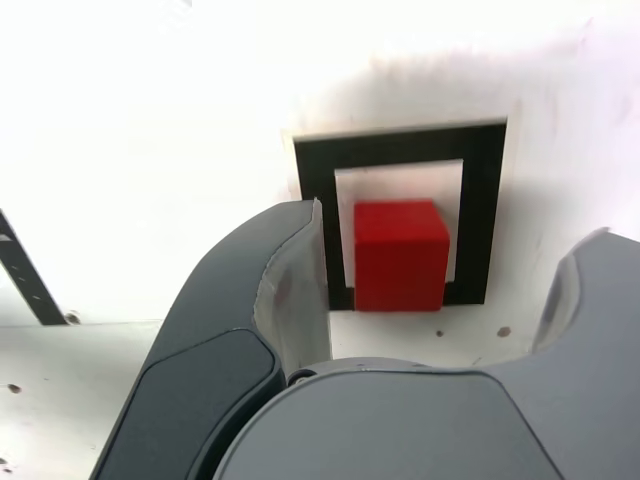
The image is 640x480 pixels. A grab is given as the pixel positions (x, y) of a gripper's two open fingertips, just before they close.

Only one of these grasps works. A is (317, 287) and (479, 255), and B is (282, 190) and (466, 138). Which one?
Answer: A

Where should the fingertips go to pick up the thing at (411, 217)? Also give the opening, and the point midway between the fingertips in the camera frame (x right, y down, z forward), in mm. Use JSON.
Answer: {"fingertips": [[333, 243], [455, 245]], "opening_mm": 62, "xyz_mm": [39, 2, 200]}

